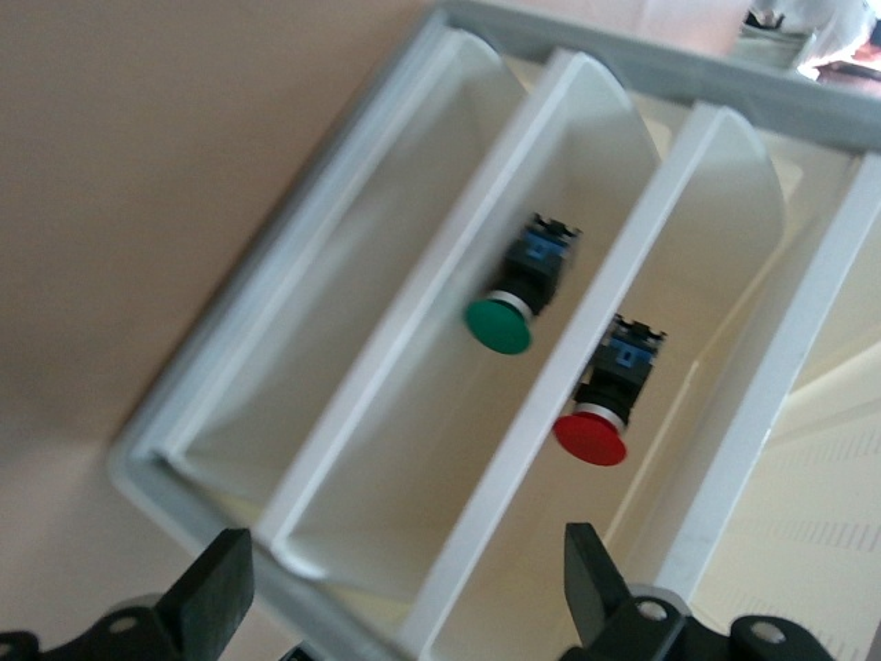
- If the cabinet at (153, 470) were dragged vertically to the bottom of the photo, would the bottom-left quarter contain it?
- yes
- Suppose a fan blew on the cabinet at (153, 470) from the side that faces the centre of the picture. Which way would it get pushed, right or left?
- left
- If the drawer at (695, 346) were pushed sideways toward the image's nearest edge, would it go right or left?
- right
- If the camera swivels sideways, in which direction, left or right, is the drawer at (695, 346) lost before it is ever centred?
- left
